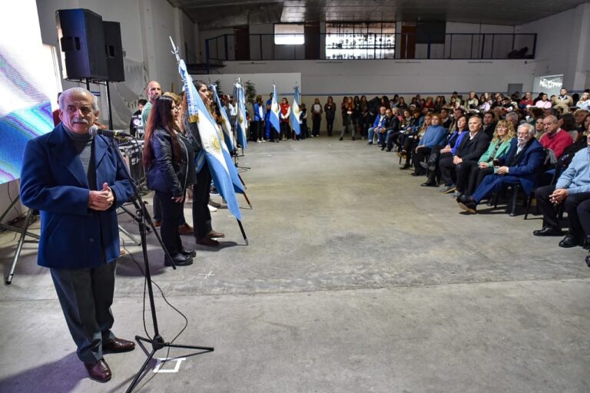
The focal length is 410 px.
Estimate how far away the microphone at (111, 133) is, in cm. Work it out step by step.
Edges: (89, 130), (134, 137)
True span across the view ~ 20.4 cm
Apparent span = sqrt((134 - 89)**2 + (137 - 130)**2) = 46 px
Distance = focal length * true span / apparent span = 410 * 20.4 / 46 = 181.8 cm
